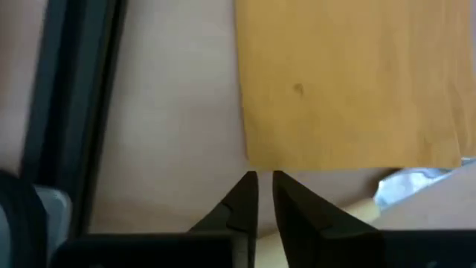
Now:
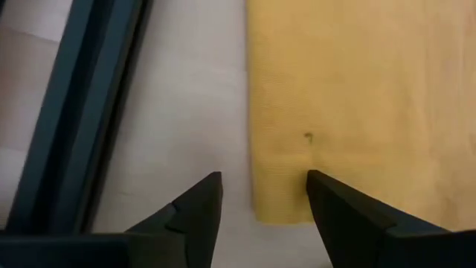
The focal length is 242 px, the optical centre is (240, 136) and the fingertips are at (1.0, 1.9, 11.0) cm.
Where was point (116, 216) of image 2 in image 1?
[119, 170]
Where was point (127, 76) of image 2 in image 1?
[114, 46]
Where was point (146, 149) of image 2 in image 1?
[141, 107]
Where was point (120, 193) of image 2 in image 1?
[121, 149]
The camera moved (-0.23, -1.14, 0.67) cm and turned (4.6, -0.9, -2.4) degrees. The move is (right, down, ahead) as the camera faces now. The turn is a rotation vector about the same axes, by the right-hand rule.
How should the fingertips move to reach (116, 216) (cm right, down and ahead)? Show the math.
In image 1: (119, 170)
Lens distortion: small
With the camera's turn undone = (119, 170) rotated by (-4.6, 0.9, 2.4) degrees = (120, 185)
Disparity in y = 185 - 216 = -31 px
Pixels from centre = 185 - 136 = 49 px
Depth = (focal length * move down - pixels from centre * move ahead) / disparity = (242 * (-1.14) - 49 * 0.67) / (-31) = (-275.88 - 32.83) / (-31) = -308.71 / (-31) = 10.0 cm
Right of the camera = (x - centre x) * depth / focal length = (116 - 240) * 10.0 / 242 = -5.1 cm
Down from the camera = (y - centre y) * depth / focal length = (216 - 136) * 10.0 / 242 = 3.3 cm
Offset = (right, down, depth) - fingertips = (-5.1, 3.3, 10.0) - (1.0, 1.9, 11.0) = (-6.1, 1.4, -1.0) cm
Would closing now pinch that exact spot? no
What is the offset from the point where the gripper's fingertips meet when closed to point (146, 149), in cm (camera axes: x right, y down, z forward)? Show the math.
In image 1: (141, 107)
Lens distortion: small
With the camera's turn undone = (141, 107) rotated by (-4.6, 0.9, 2.4) degrees = (147, 123)
Disparity in y = 123 - 149 = -26 px
Pixels from centre = 123 - 136 = -13 px
Depth = (focal length * move down - pixels from centre * move ahead) / disparity = (242 * (-1.14) - (-13) * 0.67) / (-26) = (-275.88 - (-8.71)) / (-26) = -267.17 / (-26) = 10.3 cm
Right of the camera = (x - centre x) * depth / focal length = (146 - 240) * 10.3 / 242 = -4.0 cm
Down from the camera = (y - centre y) * depth / focal length = (149 - 136) * 10.3 / 242 = 0.6 cm
Offset = (right, down, depth) - fingertips = (-4.0, 0.6, 10.3) - (1.0, 1.9, 11.0) = (-5.0, -1.3, -0.7) cm
Would closing now pinch that exact spot? maybe
